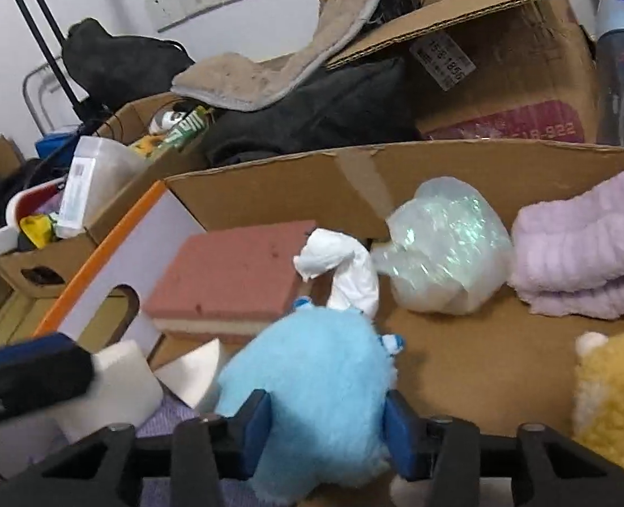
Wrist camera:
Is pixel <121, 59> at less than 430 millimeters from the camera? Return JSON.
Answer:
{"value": false}
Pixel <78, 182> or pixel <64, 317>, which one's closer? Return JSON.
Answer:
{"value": "pixel <64, 317>"}
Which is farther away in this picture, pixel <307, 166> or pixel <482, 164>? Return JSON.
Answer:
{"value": "pixel <307, 166>"}
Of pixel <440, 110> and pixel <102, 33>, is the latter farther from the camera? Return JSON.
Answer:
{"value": true}
